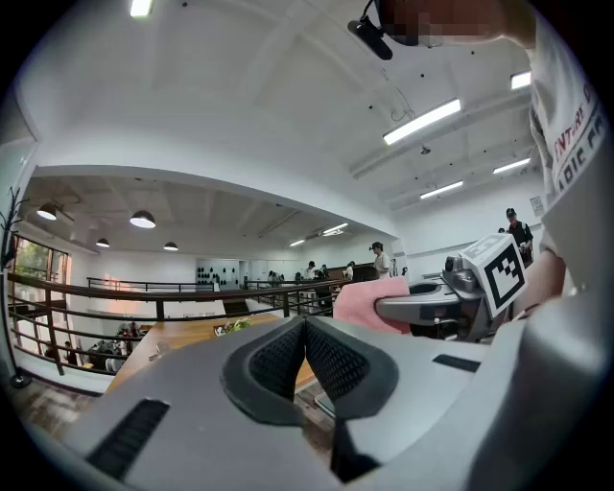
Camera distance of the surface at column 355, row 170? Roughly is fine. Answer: 11 feet.
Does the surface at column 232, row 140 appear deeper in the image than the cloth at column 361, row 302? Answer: Yep.
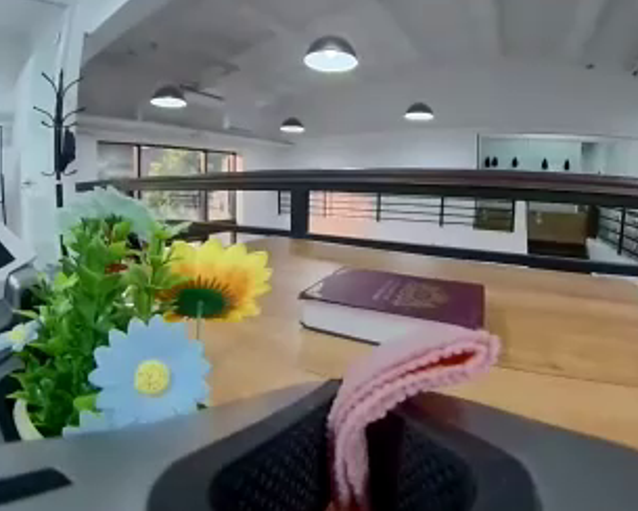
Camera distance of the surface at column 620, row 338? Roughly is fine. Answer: 1 foot.
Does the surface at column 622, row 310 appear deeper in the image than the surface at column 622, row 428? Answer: Yep.
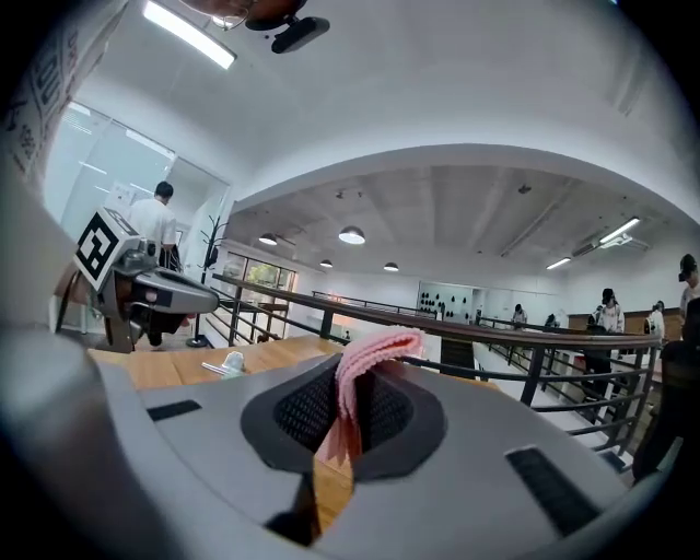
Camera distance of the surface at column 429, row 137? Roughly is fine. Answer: 3 feet.
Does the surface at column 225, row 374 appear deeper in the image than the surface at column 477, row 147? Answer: Nope.
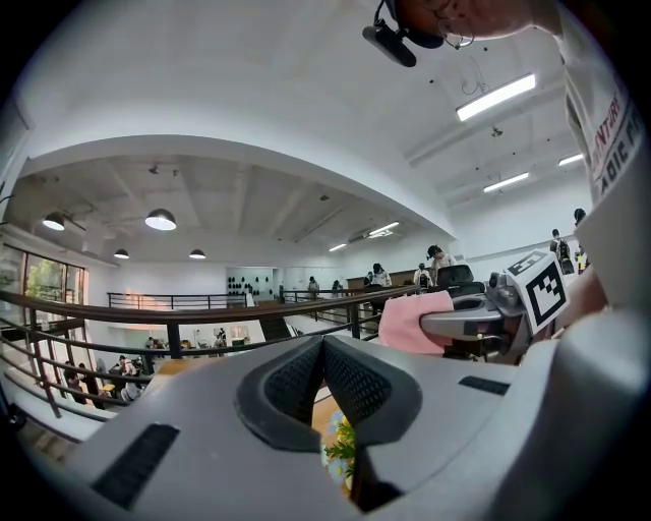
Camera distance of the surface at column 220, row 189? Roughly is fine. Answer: 11 feet.
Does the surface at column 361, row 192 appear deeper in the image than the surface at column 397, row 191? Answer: Nope.
